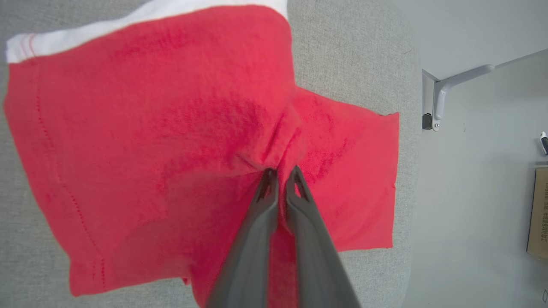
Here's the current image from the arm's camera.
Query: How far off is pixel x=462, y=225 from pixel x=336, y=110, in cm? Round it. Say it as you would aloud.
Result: Eighty-eight centimetres
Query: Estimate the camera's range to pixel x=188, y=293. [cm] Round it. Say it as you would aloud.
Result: Seventeen centimetres
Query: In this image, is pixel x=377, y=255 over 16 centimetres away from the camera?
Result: Yes
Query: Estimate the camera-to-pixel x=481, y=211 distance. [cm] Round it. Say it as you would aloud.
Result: Seventy-six centimetres
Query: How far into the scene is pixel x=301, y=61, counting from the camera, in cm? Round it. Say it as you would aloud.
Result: Twenty-two centimetres
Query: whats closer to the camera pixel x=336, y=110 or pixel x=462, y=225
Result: Pixel x=336, y=110
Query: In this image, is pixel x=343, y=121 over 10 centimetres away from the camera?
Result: Yes
